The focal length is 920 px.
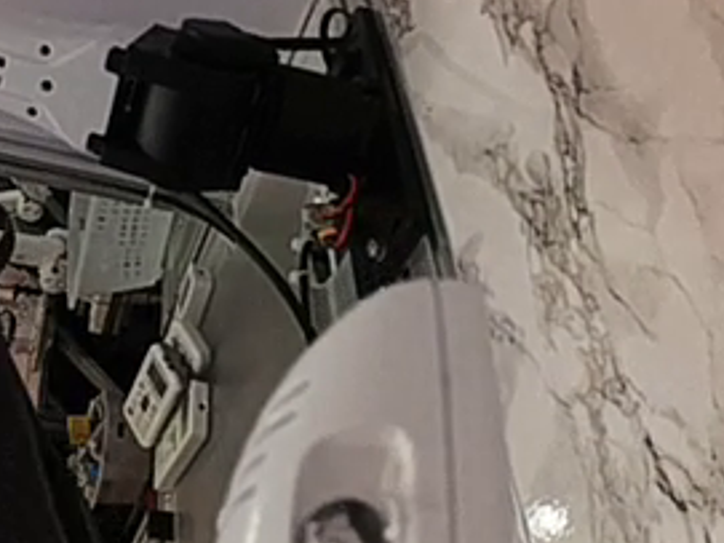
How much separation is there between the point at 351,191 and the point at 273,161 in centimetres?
4.5

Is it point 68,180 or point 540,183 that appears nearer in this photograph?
point 540,183

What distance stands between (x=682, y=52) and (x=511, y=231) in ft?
0.37

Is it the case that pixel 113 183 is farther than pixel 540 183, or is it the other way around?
pixel 113 183

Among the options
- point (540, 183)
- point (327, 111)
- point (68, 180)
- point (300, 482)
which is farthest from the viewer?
point (68, 180)

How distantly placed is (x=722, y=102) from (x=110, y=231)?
924mm

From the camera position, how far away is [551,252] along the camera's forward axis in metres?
0.34

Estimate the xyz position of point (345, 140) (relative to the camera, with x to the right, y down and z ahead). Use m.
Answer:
(-0.009, -0.071, 0.500)

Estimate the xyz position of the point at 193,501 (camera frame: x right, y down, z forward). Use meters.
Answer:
(-0.140, 0.197, 0.760)

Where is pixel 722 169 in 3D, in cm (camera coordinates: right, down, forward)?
(10.9, -2.9, 26.3)

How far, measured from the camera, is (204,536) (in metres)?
0.72

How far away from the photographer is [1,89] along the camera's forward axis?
44.7cm

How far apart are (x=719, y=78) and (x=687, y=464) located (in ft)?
0.39

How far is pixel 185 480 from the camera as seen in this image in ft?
2.61

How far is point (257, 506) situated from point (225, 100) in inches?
16.54

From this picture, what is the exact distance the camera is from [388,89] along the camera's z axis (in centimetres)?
50.9

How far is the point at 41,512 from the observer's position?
0.392 feet

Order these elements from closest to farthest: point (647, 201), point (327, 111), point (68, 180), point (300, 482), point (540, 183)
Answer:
1. point (300, 482)
2. point (647, 201)
3. point (540, 183)
4. point (327, 111)
5. point (68, 180)

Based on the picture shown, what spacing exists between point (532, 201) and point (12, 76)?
0.892 ft

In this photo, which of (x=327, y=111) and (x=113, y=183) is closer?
(x=327, y=111)

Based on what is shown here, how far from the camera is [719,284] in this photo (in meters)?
0.26

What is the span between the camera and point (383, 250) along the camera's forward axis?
47.3 centimetres

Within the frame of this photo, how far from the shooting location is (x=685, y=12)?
0.29m
